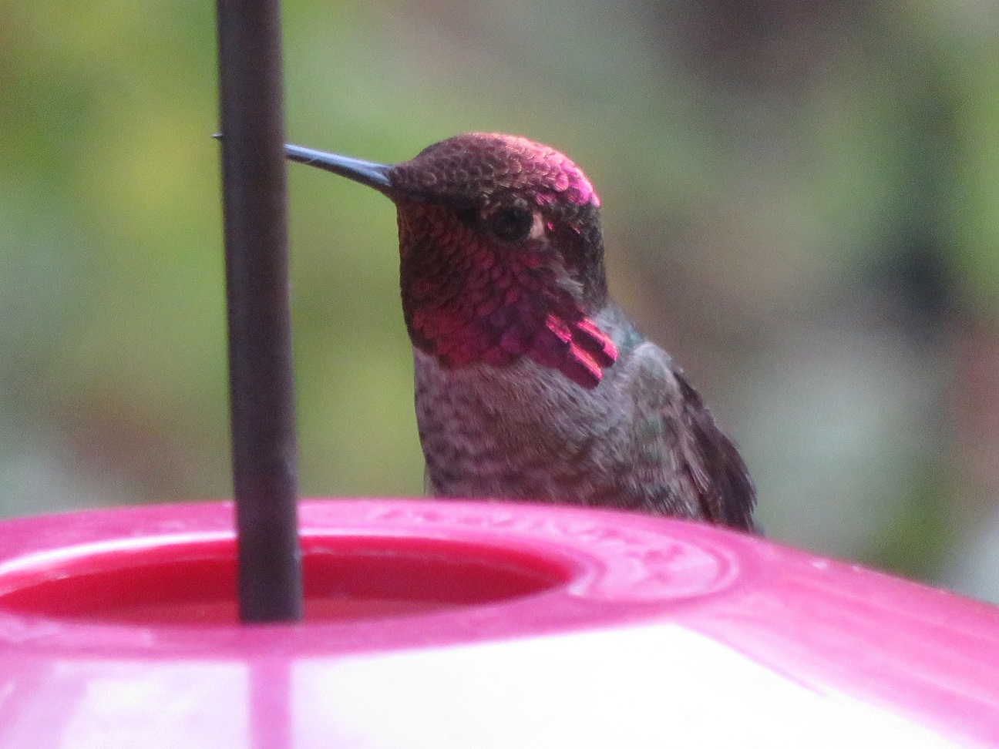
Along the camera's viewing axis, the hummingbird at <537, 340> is 168 mm out.
